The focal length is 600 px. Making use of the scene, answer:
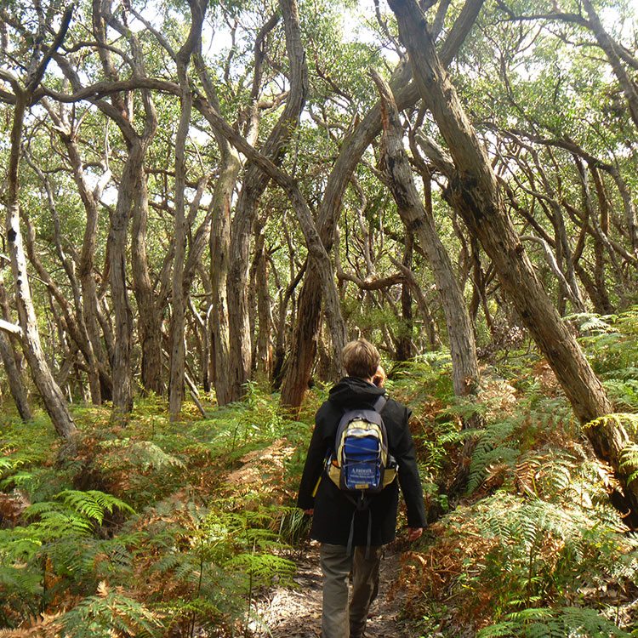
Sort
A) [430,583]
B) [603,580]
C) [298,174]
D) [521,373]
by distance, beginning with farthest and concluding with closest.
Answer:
[298,174] > [521,373] > [430,583] > [603,580]

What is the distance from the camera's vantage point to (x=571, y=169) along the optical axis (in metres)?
19.0

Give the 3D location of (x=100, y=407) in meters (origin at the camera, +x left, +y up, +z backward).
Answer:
(4.32, -1.74, -11.92)

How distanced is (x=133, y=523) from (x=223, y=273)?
6690 mm

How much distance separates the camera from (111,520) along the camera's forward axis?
6.12 meters

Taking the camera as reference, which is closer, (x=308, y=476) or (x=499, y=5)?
(x=308, y=476)

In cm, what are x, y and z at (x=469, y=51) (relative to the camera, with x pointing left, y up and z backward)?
(-380, 674, -1518)

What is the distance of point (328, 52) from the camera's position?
44.7ft

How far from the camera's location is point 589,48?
14695 mm

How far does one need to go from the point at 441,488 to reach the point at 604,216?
41.6ft

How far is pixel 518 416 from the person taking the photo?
5457 mm

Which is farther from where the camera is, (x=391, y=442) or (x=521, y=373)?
(x=521, y=373)

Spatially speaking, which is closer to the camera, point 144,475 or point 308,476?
point 308,476

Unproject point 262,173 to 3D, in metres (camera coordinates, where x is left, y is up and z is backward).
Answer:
(0.90, 2.32, -9.57)

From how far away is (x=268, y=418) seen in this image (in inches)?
291

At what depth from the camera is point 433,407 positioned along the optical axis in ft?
23.4

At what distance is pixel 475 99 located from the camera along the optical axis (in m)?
14.5

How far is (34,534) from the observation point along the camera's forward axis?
4125 mm

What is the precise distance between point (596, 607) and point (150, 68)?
46.5 ft

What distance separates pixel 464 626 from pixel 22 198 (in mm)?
18449

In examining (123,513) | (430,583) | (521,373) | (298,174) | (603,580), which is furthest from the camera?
(298,174)

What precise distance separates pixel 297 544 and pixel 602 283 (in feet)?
44.7

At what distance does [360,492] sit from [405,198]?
3.54 m
